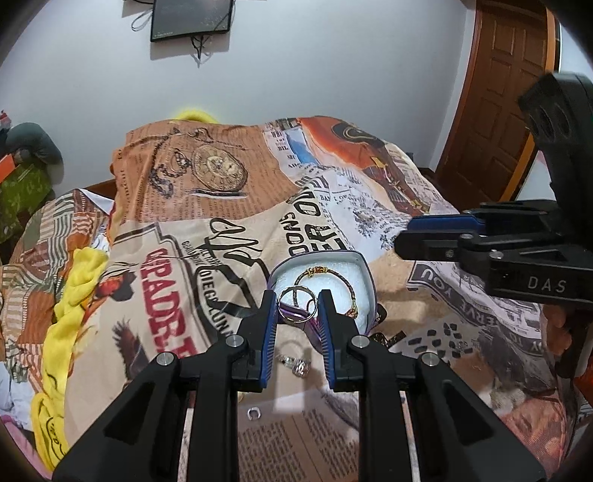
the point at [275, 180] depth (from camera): 50.4 cm
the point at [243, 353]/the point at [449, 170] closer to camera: the point at [243, 353]
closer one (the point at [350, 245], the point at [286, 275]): the point at [286, 275]
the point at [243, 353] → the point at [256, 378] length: 1.2 cm
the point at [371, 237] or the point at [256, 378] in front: the point at [256, 378]
